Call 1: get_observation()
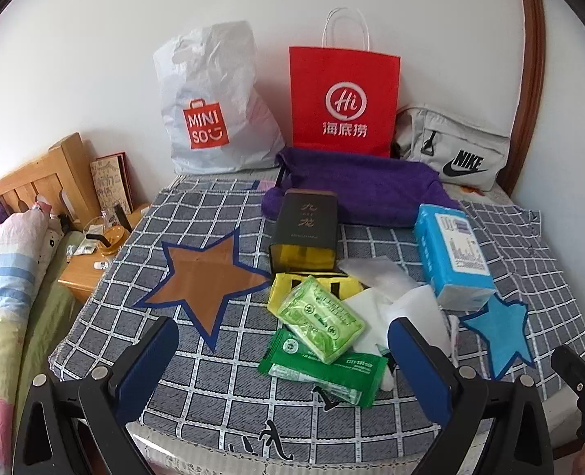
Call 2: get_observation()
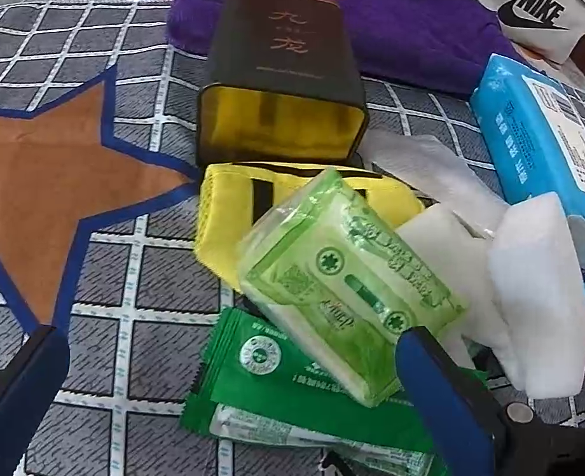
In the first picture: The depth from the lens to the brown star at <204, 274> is 32 centimeters.
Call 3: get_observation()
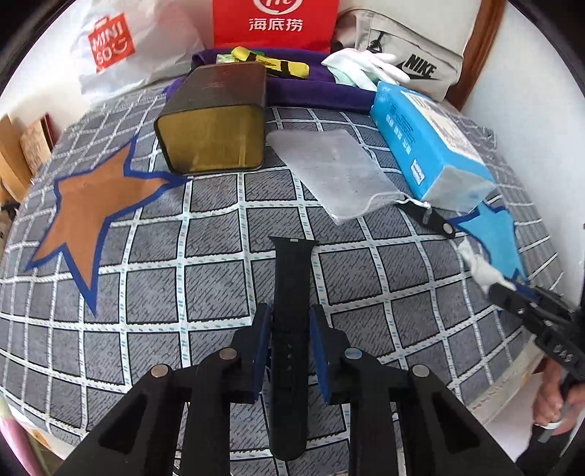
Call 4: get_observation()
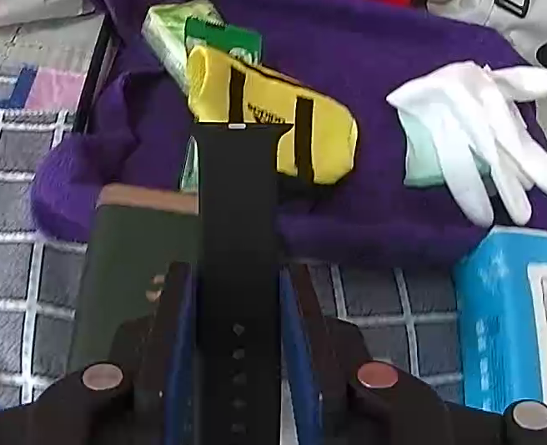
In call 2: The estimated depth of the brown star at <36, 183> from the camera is 17 centimeters.
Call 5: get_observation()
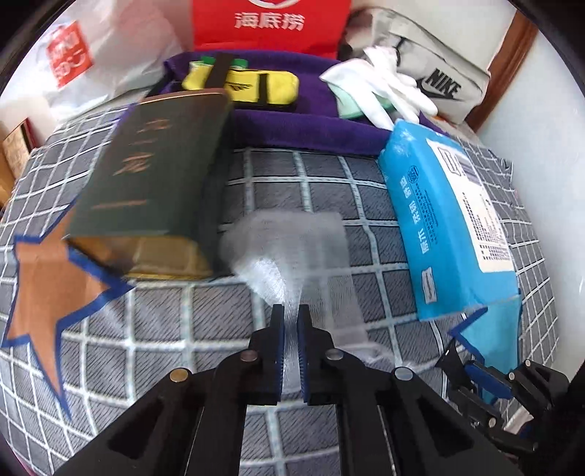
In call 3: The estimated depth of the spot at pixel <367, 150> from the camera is 20 centimeters.
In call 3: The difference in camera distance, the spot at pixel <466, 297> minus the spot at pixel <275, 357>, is 3 centimeters.
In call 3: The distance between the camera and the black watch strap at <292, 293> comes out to 13 centimeters.
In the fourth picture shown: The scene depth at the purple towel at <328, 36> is 39 centimeters.
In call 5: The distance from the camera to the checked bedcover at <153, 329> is 11 centimeters.
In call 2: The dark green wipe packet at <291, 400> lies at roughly 15 centimeters from the camera.
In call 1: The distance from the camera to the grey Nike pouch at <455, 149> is 47 centimeters.
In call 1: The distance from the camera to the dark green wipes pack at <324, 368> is 22 centimeters.
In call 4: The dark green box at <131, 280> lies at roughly 21 centimeters from the camera.
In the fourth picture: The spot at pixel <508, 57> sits 40 centimeters from the camera.
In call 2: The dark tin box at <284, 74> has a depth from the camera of 17 centimeters.
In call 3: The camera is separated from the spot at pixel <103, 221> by 14 centimeters.
